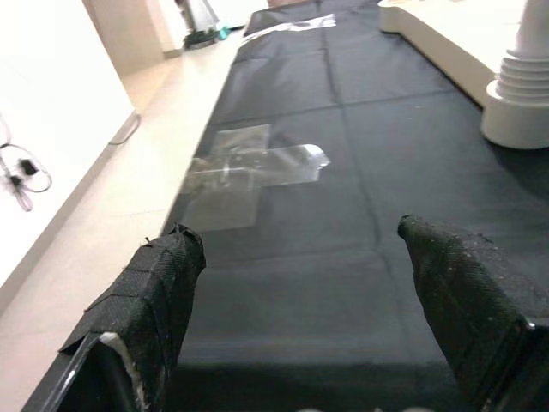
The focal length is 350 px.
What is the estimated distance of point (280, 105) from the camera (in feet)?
1.318

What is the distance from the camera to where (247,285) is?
21.1 centimetres

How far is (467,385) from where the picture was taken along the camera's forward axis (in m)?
0.072

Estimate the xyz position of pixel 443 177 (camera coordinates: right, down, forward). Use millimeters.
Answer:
(121, -22, 256)

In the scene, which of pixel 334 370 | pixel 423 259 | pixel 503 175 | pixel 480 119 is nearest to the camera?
pixel 423 259

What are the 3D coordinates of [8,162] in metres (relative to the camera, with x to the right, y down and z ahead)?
(-1.005, -0.168, 1.288)

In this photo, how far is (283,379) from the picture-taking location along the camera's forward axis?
0.550 feet

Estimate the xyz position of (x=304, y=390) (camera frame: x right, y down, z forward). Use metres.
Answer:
(0.012, 0.087, 0.165)

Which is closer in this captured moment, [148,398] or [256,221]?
[148,398]

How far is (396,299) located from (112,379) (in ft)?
0.517

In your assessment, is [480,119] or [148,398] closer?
[148,398]

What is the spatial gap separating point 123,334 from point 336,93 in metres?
0.381

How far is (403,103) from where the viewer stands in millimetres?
353

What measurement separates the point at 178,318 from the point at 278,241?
15.6 cm

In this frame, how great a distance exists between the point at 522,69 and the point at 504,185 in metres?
0.080

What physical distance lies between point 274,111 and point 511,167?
0.777ft

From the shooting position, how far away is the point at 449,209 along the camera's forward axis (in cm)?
23.1

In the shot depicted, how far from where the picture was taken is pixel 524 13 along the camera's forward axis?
22.6cm

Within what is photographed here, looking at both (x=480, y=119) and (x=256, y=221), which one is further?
(x=480, y=119)

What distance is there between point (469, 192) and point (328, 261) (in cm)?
11.2

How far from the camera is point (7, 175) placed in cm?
127.7

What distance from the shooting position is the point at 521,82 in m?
0.240

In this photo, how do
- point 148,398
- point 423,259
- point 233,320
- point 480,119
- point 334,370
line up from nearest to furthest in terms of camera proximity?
1. point 148,398
2. point 423,259
3. point 334,370
4. point 233,320
5. point 480,119
